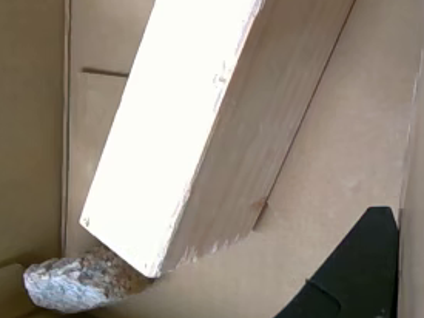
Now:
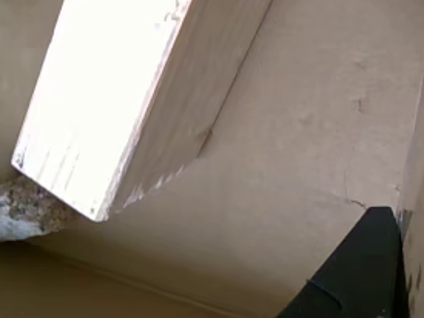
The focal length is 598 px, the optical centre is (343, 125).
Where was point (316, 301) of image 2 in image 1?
on the gripper
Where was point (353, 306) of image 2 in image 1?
on the gripper
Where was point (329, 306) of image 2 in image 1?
on the gripper
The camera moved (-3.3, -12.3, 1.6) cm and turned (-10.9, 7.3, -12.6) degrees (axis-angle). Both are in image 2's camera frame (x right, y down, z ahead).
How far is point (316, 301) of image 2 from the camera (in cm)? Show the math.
Match in image 1: it moves with the camera, so can't triangulate
Estimated depth ≈ 6.8 cm
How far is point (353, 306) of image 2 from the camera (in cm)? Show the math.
Match in image 1: it moves with the camera, so can't triangulate
Estimated depth ≈ 6.7 cm
